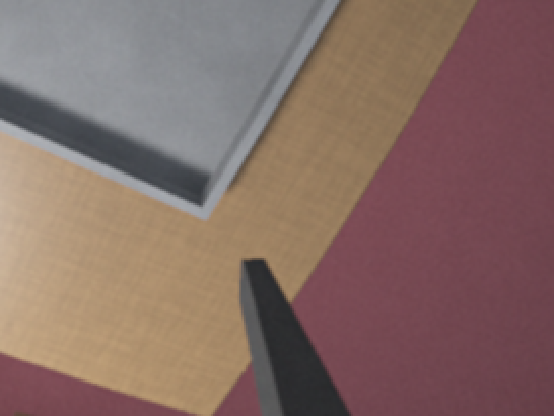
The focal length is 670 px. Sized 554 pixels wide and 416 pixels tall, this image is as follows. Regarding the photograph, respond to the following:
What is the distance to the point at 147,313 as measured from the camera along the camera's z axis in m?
0.357

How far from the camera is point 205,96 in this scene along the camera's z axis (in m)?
0.301

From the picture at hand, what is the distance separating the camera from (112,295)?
34.8 centimetres

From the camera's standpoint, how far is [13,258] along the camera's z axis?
0.326m

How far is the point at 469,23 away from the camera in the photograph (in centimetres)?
130.1
